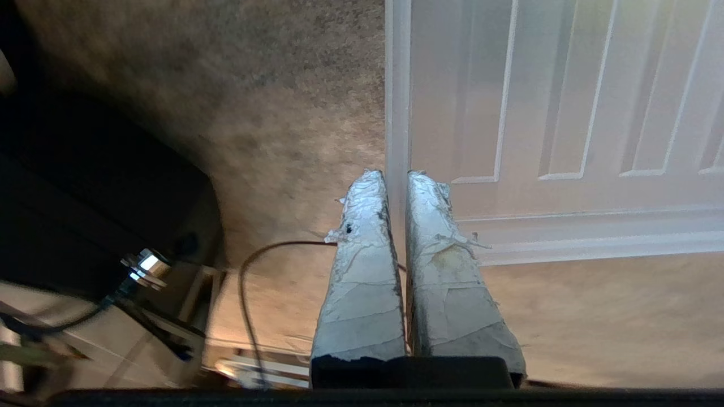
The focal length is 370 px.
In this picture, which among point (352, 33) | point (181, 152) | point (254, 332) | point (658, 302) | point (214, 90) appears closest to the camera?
point (352, 33)

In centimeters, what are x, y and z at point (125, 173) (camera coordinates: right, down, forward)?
(-25.8, -3.5, 39.1)

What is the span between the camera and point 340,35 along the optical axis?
31.5 centimetres

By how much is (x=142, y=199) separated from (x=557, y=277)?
62.0cm

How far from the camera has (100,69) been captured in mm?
385

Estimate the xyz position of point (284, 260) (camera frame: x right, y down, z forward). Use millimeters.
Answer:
(-150, 105, 692)

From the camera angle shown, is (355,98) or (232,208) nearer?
(355,98)

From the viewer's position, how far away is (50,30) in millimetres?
355

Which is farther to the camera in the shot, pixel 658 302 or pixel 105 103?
pixel 658 302

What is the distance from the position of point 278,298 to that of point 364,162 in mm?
524

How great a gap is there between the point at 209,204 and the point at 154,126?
0.121 meters

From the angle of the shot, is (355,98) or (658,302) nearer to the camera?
(355,98)

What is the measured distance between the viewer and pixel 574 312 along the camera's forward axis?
716 mm

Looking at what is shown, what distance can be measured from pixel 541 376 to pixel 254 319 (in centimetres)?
84.3

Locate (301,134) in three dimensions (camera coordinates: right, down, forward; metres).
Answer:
(-0.071, -0.082, 0.417)

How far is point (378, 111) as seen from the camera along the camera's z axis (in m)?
0.378

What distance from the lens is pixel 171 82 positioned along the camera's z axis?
15.14 inches

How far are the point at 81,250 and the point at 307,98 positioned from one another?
0.821ft

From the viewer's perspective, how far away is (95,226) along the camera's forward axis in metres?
0.335

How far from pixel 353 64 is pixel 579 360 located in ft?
3.155

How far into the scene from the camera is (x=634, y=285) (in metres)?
0.600

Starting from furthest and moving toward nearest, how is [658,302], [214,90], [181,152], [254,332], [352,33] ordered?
[254,332], [658,302], [181,152], [214,90], [352,33]

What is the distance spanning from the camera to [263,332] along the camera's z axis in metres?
1.040
